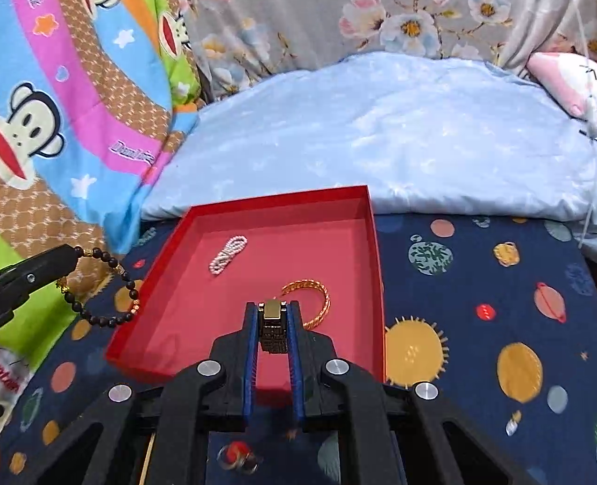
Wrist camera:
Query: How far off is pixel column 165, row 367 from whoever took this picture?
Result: Approximately 24.7 cm.
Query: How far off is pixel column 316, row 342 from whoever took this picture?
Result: Approximately 9.1 cm.
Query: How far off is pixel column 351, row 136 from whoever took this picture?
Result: Approximately 48.3 cm.
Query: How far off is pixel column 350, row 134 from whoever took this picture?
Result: Approximately 48.7 cm.
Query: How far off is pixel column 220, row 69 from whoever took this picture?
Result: Approximately 97.6 cm.
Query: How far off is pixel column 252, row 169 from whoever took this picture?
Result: Approximately 45.6 cm.
